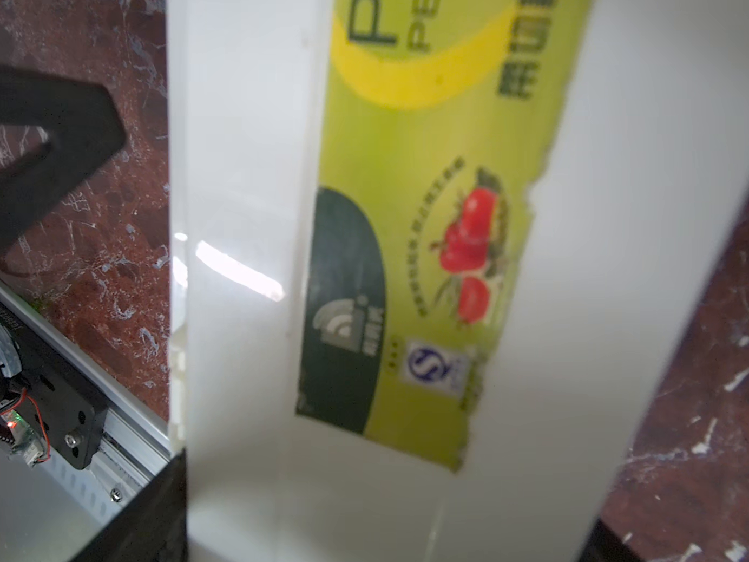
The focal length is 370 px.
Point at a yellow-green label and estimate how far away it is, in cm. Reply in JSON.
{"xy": [461, 5], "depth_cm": 4.5}
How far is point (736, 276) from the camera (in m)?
0.114
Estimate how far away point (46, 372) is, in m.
0.251
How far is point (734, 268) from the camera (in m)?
0.114
